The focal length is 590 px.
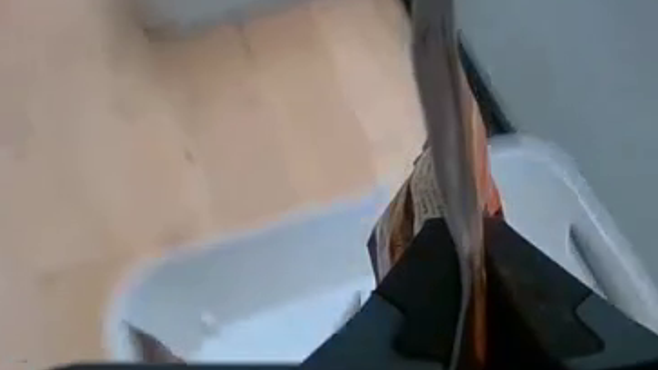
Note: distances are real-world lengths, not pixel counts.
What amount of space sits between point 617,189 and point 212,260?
1.226 m

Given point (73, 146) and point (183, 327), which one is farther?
point (73, 146)

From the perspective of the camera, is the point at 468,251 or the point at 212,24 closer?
the point at 468,251

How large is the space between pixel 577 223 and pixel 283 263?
0.442 ft

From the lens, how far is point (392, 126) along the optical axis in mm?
367

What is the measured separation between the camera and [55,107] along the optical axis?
393 mm

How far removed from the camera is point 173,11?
398 mm

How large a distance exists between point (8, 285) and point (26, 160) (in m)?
0.080

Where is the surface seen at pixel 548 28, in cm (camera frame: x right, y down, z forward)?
(60.7, -43.3, 153.1)

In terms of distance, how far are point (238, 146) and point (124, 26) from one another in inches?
5.50

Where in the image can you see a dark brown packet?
[441, 122]

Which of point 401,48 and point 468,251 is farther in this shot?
point 401,48

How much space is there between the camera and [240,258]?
26.4cm

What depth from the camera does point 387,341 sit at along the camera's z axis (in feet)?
0.206

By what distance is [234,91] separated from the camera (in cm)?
39.1

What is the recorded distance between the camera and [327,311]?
1.008 ft

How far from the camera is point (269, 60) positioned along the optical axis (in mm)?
402

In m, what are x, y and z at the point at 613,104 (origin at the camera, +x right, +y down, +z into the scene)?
(0.717, -0.201, 1.386)
